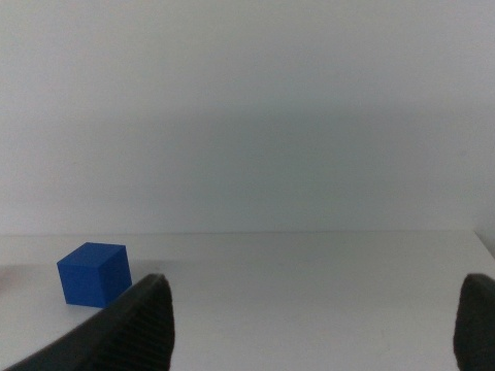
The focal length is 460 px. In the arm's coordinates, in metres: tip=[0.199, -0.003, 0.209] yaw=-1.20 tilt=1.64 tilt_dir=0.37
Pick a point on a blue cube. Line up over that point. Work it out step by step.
Blue cube: pixel (95, 269)
Going straight down, the gripper lands: below the picture
Error right in the picture ≈ -0.214 m
Error up in the picture ≈ 0.332 m
Picture right, in the arm's axes = (cos(yaw), sin(yaw)) = (cos(-1.20), sin(-1.20)) = (0.362, -0.932)
Picture up, in the arm's axes = (-sin(yaw), cos(yaw)) = (0.932, 0.362)
Move = error right × picture right + error up × picture up = -0.214 × (0.362, -0.932) + 0.332 × (0.932, 0.362) = (0.232, 0.320) m
New position = tip + move = (0.199, -0.003) + (0.232, 0.320) = (0.431, 0.317) m
Distance to move = √(0.232² + 0.320²) = 0.395 m
Lined up before the move (within 0.02 m)? 0.395 ≥ 0.02, so no
